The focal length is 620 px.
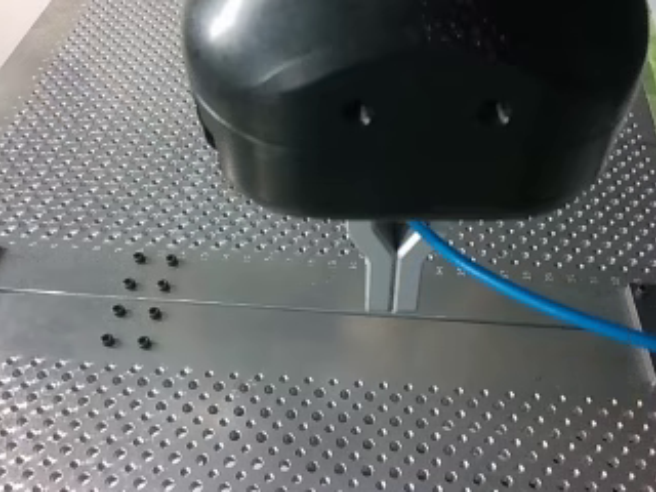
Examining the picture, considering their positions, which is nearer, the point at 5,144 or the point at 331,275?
the point at 331,275

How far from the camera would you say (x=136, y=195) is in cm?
63.8

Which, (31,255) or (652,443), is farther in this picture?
(31,255)

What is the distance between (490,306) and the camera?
0.543 meters

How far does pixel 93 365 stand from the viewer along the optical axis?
0.505 meters

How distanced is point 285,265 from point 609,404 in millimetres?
296

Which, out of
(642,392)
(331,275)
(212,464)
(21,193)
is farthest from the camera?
(21,193)

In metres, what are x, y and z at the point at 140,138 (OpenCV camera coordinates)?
(-0.206, -0.118, 0.699)

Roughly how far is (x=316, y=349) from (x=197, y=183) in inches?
9.40

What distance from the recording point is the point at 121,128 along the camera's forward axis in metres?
0.712

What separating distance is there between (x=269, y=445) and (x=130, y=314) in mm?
174

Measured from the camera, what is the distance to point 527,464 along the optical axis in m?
0.446

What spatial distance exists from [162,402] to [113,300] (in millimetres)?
115

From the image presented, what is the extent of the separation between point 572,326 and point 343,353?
0.654 feet

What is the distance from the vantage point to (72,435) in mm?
465

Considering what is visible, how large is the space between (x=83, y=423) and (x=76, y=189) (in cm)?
26.7

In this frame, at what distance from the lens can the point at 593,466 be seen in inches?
17.52

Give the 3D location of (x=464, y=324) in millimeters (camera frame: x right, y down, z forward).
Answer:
(117, 68, 530)

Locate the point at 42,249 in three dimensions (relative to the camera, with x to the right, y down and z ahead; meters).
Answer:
(-0.265, 0.003, 0.589)

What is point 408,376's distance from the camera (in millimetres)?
497

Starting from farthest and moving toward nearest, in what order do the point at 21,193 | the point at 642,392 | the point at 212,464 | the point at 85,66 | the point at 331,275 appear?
the point at 85,66
the point at 21,193
the point at 331,275
the point at 642,392
the point at 212,464

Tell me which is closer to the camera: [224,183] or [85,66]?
[224,183]

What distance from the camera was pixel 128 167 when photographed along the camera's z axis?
66.7cm
